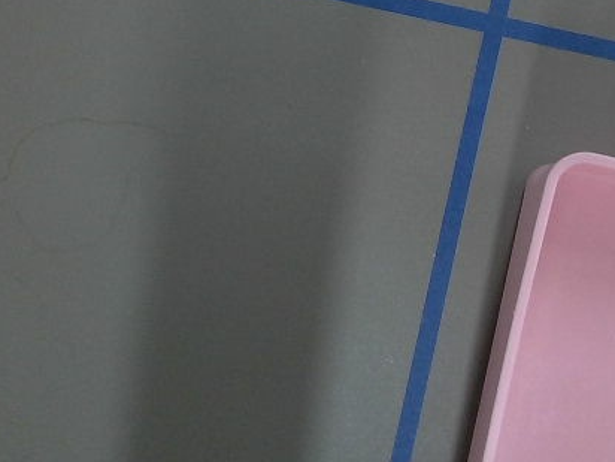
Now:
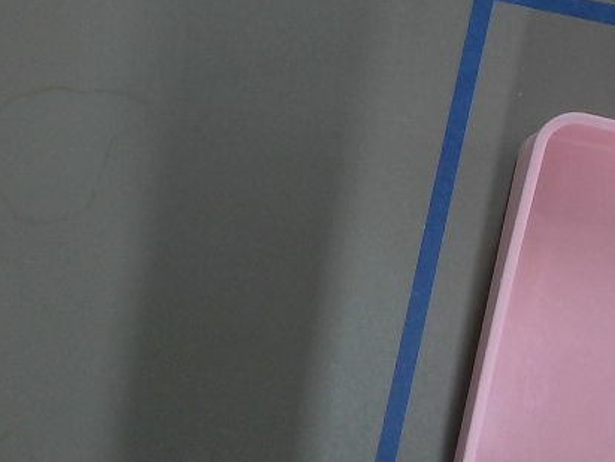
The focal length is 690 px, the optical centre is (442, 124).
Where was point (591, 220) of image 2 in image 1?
[596, 249]
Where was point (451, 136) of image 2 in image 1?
[461, 168]
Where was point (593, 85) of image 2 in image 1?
[598, 119]
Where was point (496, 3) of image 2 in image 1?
[504, 40]
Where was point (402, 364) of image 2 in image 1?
[412, 389]
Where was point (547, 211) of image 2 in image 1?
[553, 241]
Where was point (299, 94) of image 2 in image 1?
[313, 127]
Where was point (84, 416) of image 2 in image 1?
[100, 440]
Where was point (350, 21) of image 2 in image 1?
[363, 56]
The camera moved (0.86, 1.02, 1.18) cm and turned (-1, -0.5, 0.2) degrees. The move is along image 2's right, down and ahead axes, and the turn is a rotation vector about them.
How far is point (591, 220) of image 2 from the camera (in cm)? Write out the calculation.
Match in image 1: (596, 249)
Lens distortion: small
Corrected for the turn = (596, 249) rotated by (1, 0.5, -0.2) degrees = (602, 236)
Disparity in y = 236 - 220 = 16 px
Pixels from centre = 236 - 124 = 112 px
Depth = (focal length * move down - pixels from centre * move ahead) / disparity = (690 * 1.02 - 112 * 1.18) / 16 = (703.8 - 132.16) / 16 = 571.64 / 16 = 35.7 cm
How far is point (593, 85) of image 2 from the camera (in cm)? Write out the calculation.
Match in image 1: (598, 119)
Lens distortion: small
Corrected for the turn = (598, 119) rotated by (1, 0.5, -0.2) degrees = (604, 106)
Disparity in y = 106 - 85 = 21 px
Pixels from centre = 106 - 124 = -18 px
Depth = (focal length * move down - pixels from centre * move ahead) / disparity = (690 * 1.02 - (-18) * 1.18) / 21 = (703.8 - (-21.24)) / 21 = 725.04 / 21 = 34.5 cm
